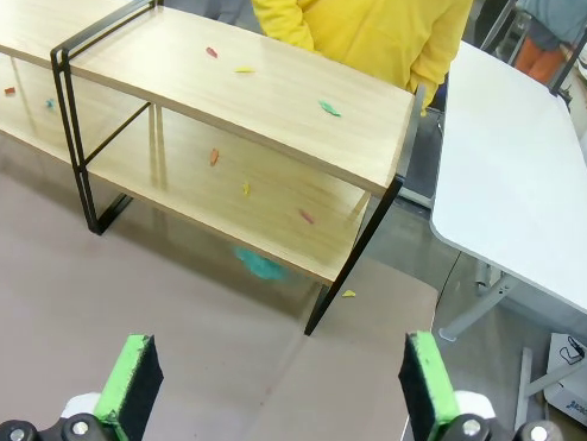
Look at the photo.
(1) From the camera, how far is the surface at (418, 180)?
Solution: around 75.9 inches
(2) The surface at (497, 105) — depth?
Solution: around 52.5 inches
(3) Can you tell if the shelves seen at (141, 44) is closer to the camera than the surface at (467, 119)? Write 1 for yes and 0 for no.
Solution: 1
